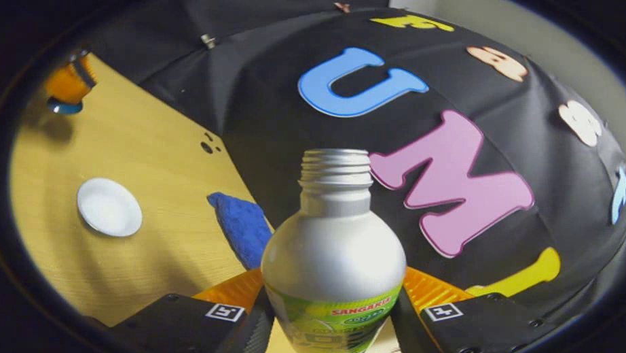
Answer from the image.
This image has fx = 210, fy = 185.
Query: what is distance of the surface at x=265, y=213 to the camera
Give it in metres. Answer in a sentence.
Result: The range from the camera to the surface at x=265, y=213 is 0.56 metres.
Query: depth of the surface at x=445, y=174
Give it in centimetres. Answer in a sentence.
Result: The distance between the lens and the surface at x=445, y=174 is 39 centimetres.
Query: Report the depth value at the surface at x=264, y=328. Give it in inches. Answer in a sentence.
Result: The surface at x=264, y=328 is at a depth of 3 inches.
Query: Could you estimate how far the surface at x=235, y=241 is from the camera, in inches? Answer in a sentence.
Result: The z-distance from the camera to the surface at x=235, y=241 is 13 inches.
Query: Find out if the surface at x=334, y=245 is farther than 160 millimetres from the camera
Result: no
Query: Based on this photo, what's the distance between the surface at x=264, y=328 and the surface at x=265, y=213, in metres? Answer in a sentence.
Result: The 3D distance between the surface at x=264, y=328 and the surface at x=265, y=213 comes to 0.51 metres.
